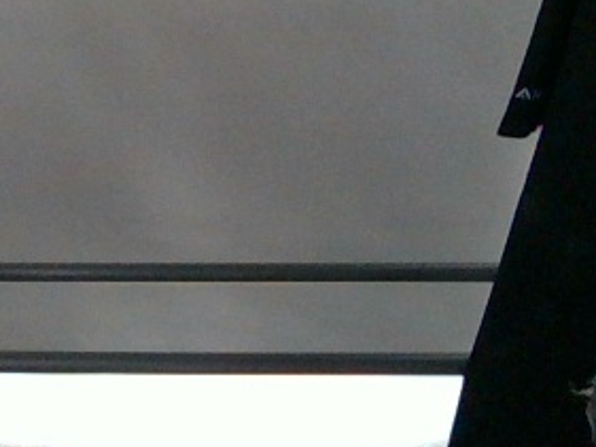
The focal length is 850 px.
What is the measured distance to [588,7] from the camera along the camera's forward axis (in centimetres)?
69.2

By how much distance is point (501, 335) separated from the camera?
2.881ft

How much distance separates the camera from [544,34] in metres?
0.729

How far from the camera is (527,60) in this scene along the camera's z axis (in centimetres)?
74.9

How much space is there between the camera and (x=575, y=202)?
76.6 cm
